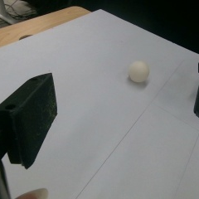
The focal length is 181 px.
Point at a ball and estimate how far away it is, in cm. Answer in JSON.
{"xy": [137, 72], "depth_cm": 32.1}
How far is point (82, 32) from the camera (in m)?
0.452
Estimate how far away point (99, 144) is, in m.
0.245
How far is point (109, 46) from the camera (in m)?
0.428
